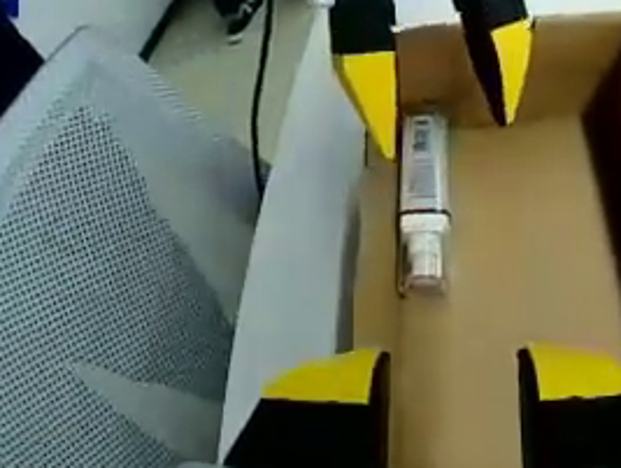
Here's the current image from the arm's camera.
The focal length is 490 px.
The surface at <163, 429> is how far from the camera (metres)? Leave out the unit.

0.297

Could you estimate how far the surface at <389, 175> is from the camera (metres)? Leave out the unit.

0.266

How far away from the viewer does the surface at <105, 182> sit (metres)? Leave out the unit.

0.287

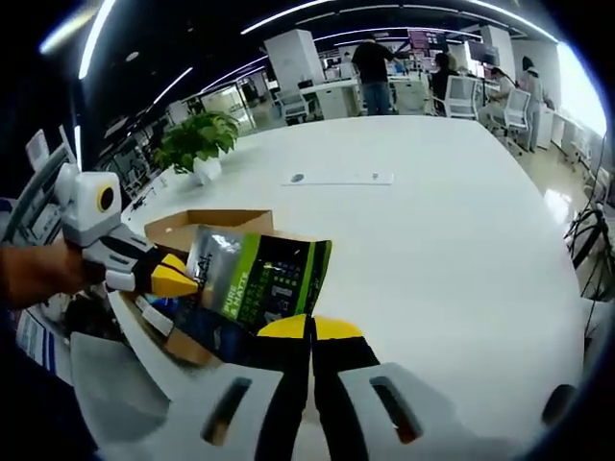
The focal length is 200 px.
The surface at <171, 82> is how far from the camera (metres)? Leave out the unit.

3.573

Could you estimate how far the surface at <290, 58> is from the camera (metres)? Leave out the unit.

3.926

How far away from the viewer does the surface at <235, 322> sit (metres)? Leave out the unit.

0.146

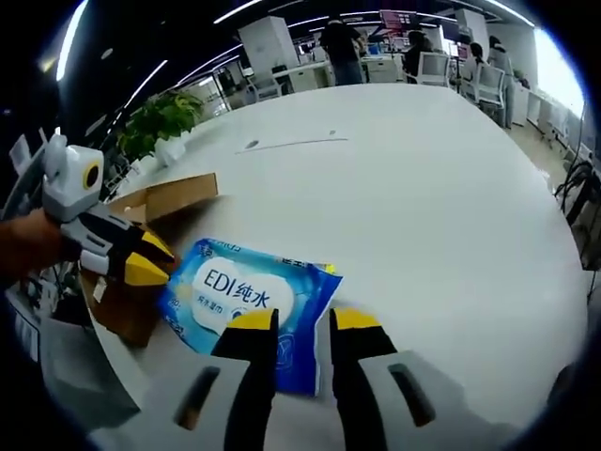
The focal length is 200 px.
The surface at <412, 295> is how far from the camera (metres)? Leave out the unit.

0.150

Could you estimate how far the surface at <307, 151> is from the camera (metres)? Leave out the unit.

0.369

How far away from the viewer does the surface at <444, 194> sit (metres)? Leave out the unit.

0.210

